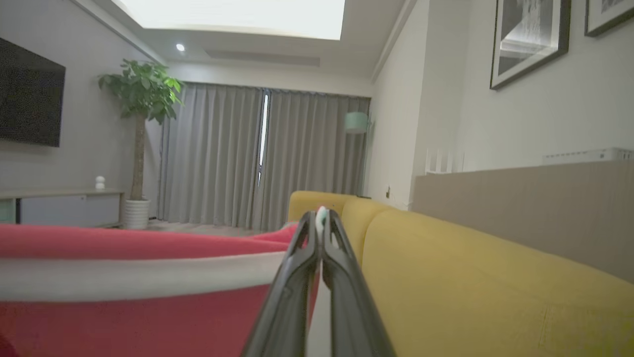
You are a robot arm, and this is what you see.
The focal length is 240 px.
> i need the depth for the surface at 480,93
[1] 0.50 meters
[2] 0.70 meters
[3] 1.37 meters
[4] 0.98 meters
[3] 1.37 meters
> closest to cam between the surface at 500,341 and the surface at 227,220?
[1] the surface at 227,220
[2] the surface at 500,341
[2] the surface at 500,341
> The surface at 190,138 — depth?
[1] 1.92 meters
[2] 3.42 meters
[2] 3.42 meters
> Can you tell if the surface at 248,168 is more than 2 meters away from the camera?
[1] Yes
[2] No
[1] Yes
